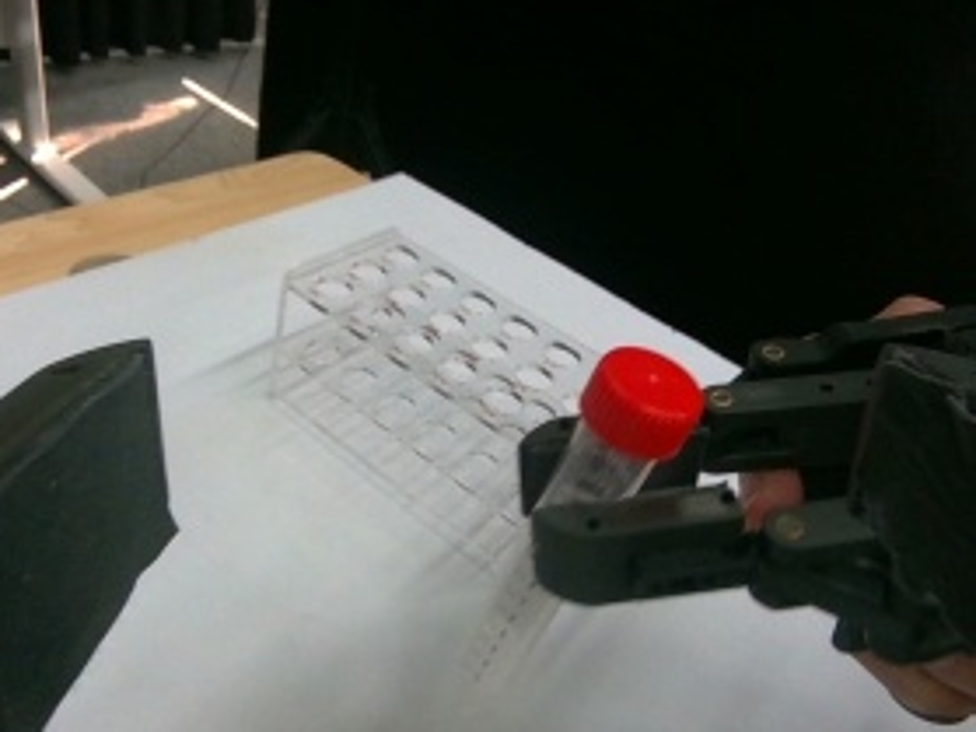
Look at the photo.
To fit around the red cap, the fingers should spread 0.019 m.
